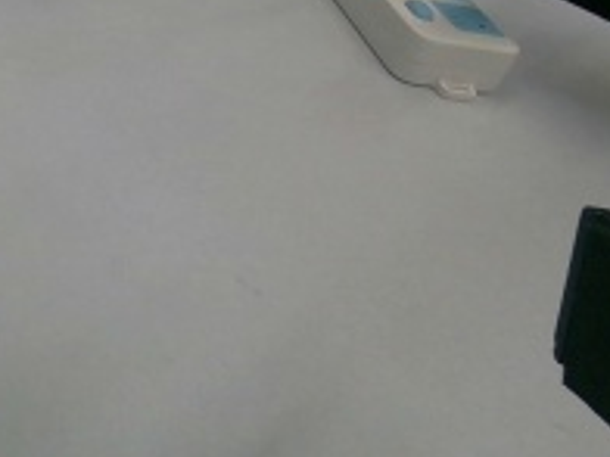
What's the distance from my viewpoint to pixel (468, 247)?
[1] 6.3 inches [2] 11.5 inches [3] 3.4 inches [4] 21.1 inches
2

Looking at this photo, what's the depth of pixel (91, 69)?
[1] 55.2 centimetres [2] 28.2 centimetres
2

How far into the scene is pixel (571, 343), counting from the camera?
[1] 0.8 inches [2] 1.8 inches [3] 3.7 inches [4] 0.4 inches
3

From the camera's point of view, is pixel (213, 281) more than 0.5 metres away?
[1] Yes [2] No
2

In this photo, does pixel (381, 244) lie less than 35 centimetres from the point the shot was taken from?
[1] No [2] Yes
2

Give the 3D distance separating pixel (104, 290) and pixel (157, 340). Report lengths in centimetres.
2.3 centimetres

